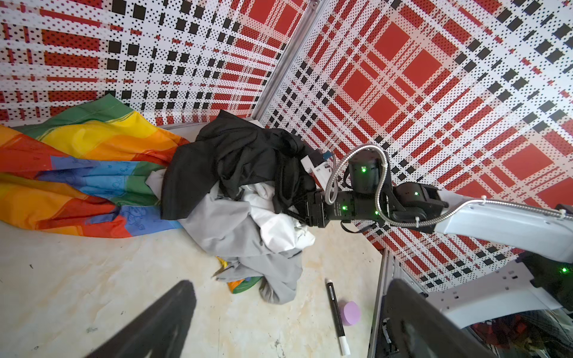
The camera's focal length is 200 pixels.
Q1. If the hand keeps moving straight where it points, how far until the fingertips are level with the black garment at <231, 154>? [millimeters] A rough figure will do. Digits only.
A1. 318

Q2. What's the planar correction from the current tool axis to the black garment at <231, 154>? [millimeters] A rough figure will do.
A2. left by 112, then down by 55

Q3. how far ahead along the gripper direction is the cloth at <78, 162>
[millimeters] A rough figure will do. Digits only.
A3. 262

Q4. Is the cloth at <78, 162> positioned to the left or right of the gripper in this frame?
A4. left

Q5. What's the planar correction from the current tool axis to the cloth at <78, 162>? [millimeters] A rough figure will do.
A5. left by 361, then down by 45

